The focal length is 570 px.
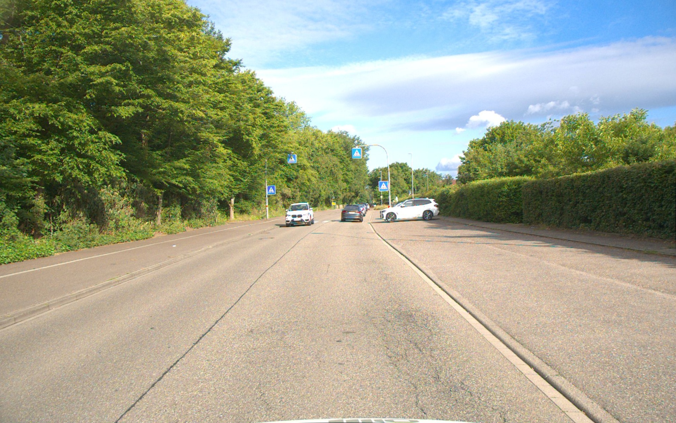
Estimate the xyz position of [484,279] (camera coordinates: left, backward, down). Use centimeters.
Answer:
(-261, -1048, 124)

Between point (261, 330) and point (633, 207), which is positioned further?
point (633, 207)

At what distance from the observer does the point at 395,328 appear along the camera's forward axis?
675 cm

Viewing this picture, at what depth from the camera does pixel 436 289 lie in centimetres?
964

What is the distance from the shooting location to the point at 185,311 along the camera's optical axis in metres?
8.17

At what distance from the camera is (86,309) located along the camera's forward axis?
8.94 m

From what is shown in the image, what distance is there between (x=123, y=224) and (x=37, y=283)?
13.0 meters

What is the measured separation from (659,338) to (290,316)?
4.34m

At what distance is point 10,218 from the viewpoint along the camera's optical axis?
17.2 metres

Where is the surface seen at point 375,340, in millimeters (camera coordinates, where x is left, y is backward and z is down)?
(-355, -6270, 1393)

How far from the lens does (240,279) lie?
1145 cm

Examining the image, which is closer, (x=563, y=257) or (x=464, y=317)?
(x=464, y=317)

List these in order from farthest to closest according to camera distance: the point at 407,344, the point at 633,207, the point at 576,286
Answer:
1. the point at 633,207
2. the point at 576,286
3. the point at 407,344

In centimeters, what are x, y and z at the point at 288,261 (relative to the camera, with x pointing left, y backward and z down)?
(141, -1454, 130)

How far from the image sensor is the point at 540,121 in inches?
2040

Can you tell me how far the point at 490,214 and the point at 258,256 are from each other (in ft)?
66.1

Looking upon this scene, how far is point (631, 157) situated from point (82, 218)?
20.8 m

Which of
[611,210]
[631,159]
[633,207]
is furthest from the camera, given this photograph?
[631,159]

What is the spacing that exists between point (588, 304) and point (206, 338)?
5.04 m

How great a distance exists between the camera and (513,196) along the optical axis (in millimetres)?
30454

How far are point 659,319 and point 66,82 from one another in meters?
18.2

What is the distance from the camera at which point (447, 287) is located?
991 centimetres

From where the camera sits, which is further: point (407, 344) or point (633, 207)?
point (633, 207)
